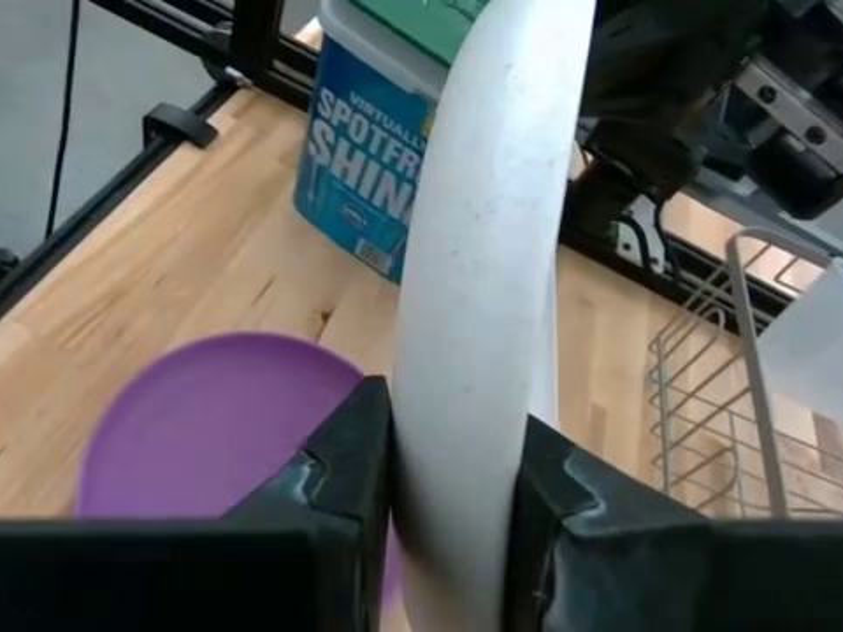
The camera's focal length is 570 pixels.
Question: For the purple plate at column 225, row 441, what's the left/right correction for the gripper (meters)? Count left as positive.
Answer: 0.098

Question: Figure out if the end effector must move up or down in its own image frame to point at the purple plate at column 225, row 441.
Answer: down

Question: How far ahead of the fingertips is the purple plate at column 225, row 441, measured along the gripper's pointing direction (meters)?
Answer: 0.212

